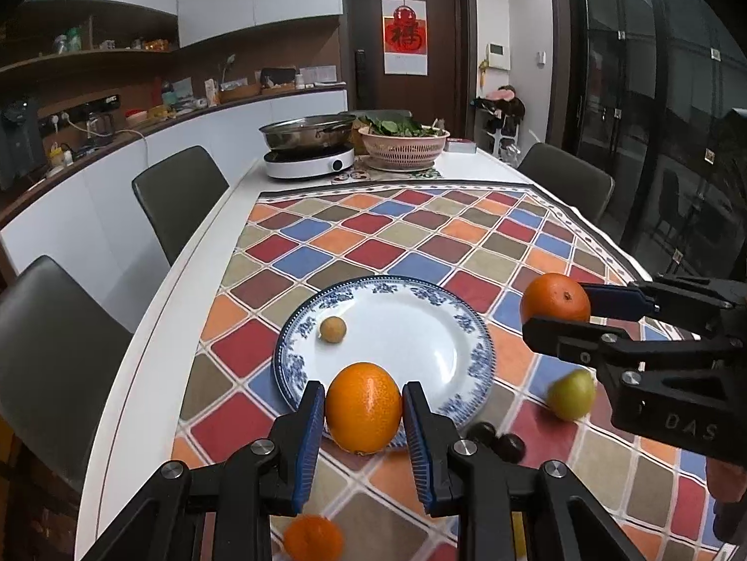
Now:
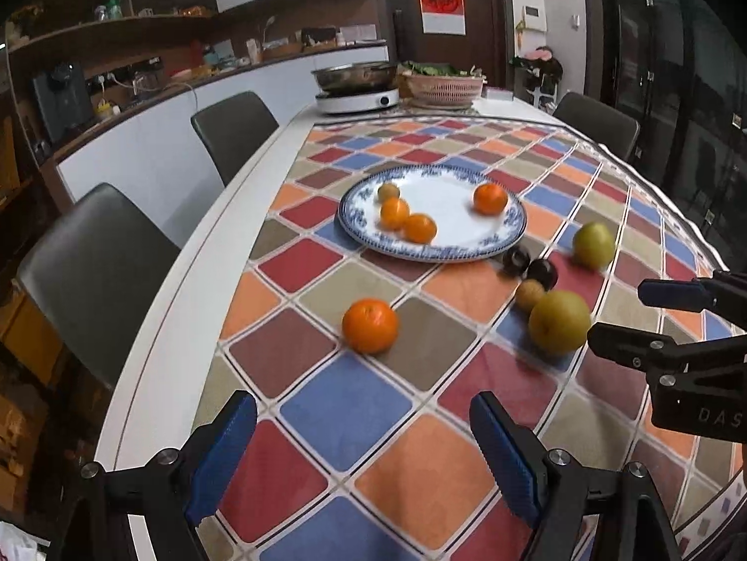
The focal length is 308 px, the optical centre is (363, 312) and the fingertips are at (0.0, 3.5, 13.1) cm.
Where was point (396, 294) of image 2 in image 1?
[340, 489]
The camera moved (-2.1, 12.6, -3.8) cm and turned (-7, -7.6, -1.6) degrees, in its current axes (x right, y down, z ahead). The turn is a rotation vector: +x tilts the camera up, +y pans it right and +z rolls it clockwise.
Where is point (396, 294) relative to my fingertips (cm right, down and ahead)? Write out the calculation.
Same point in image 1: (340, 489)
Lens distortion: too large to triangulate
Depth ≈ 26.5 cm
Right of the camera = (x − centre x) × depth / focal length = (396 − 363) × 26.5 / 308 = 2.8 cm
Down from the camera = (y − centre y) × depth / focal length = (294 − 312) × 26.5 / 308 = -1.5 cm
From the fingertips = (right, down, depth) − fingertips = (2.8, -1.5, 26.5) − (0.0, 3.5, 13.1) = (2.8, -5.0, 13.4) cm
Between the fingers? no
